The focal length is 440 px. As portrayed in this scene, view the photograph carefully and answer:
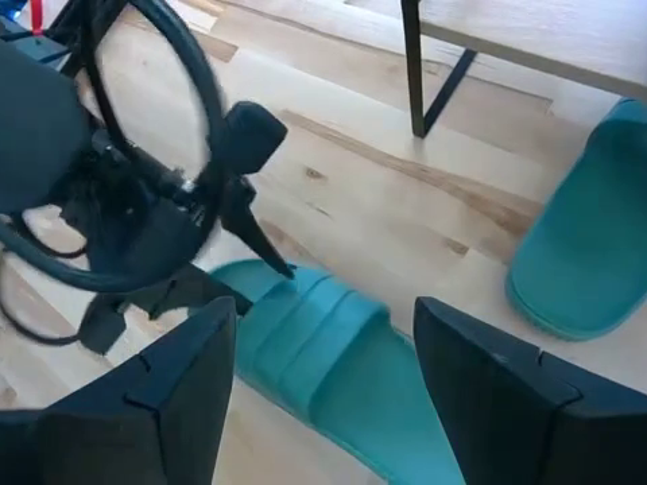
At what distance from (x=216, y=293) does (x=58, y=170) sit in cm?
13.8

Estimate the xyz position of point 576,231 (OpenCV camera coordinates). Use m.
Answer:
(0.175, -0.008, 0.316)

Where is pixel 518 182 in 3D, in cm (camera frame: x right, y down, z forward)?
(15.7, -4.9, 36.7)

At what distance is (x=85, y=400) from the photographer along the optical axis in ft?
0.193

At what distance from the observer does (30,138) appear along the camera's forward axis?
0.531ft

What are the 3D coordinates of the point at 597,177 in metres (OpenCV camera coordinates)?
(0.194, -0.046, 0.323)

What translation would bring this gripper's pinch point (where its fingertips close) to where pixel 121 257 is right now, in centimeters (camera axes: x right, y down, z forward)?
(-10.1, -1.1, 9.7)

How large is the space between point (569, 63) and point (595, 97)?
0.551ft

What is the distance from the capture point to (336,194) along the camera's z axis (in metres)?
0.407

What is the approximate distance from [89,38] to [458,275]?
0.535m

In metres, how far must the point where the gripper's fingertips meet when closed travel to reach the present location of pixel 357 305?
0.191

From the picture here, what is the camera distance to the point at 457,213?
1.222 feet

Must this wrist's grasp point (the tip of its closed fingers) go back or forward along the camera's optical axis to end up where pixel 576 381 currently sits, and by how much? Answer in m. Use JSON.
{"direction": "back", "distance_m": 0.044}

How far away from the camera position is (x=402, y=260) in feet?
1.223

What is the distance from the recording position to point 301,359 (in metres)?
0.282

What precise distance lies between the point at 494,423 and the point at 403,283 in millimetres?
296

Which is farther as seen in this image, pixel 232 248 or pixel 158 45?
pixel 158 45

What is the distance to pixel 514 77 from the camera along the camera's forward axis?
39.3 centimetres

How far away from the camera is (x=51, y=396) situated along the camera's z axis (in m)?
0.434

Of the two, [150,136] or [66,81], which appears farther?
[150,136]

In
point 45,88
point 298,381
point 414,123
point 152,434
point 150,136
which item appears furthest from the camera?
point 150,136

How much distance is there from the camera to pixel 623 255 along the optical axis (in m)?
0.303

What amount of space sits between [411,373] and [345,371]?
1.70 inches

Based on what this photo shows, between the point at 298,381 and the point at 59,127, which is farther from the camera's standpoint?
the point at 298,381

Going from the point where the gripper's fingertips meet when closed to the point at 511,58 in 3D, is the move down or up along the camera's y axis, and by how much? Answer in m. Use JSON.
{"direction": "up", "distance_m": 0.120}

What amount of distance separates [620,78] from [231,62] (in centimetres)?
38.2

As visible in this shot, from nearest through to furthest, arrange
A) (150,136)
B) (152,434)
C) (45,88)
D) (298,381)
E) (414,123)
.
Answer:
1. (152,434)
2. (45,88)
3. (298,381)
4. (414,123)
5. (150,136)
